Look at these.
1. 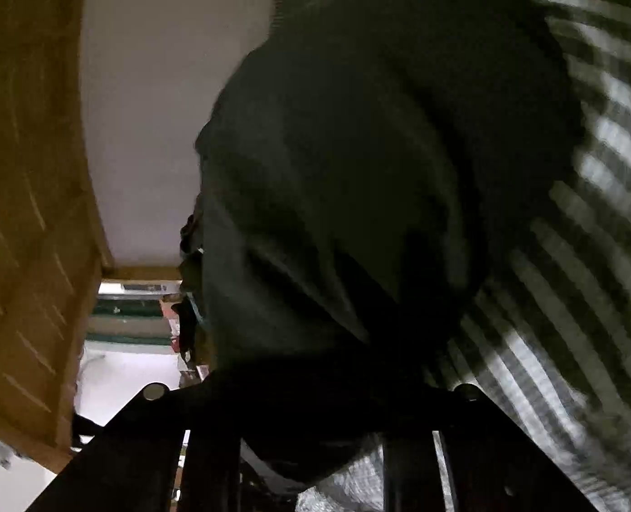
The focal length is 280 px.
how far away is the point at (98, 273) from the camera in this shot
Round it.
Estimated at 1.20 m.
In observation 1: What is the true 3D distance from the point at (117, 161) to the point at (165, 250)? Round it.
Close to 0.56 m.
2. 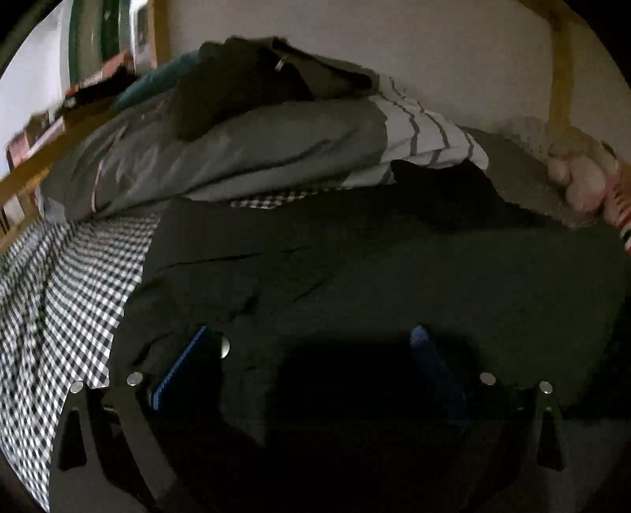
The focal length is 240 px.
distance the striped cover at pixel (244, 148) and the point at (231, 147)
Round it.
The distance is about 0.02 m.
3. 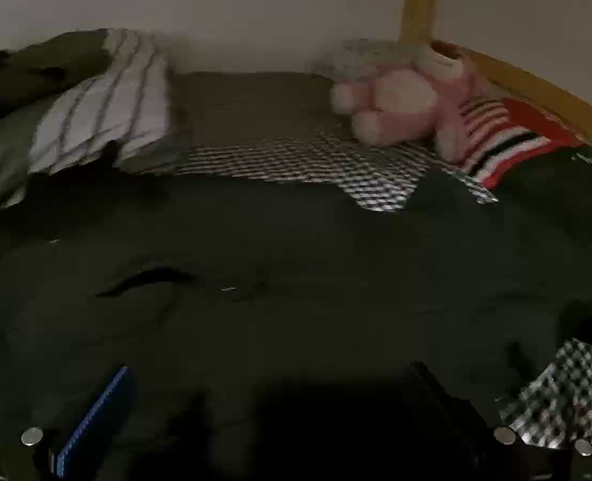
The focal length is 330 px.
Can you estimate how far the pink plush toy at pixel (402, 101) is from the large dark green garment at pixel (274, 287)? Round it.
Close to 0.48 m.
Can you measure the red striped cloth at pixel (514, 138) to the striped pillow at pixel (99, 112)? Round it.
Somewhere around 0.67 m.
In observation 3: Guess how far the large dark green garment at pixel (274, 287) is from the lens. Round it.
That's 0.23 m.
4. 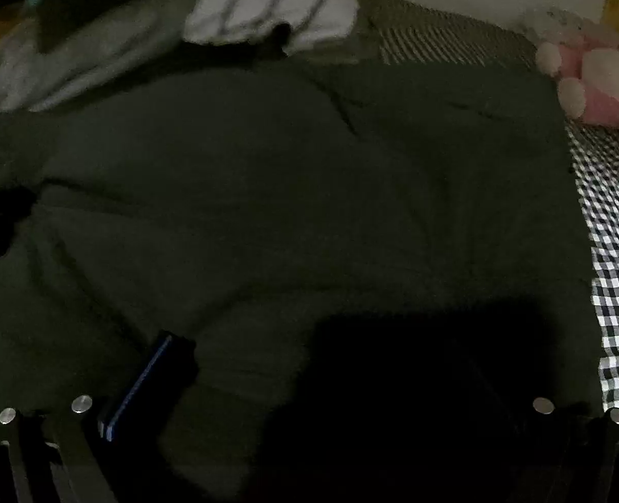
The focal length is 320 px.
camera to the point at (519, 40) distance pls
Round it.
Roughly 0.55 m from the viewpoint.
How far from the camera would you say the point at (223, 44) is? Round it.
Approximately 0.28 m.
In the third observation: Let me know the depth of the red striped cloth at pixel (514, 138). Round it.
About 0.48 m.
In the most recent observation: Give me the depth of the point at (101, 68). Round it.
Roughly 0.28 m.
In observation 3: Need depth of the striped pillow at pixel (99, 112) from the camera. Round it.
About 0.37 m from the camera.
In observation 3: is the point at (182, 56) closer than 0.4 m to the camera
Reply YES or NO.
NO
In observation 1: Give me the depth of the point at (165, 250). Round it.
I'd estimate 1.37 m.
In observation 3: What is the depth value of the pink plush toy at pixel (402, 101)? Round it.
It's 0.55 m away.
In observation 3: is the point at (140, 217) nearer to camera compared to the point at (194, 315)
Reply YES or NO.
NO
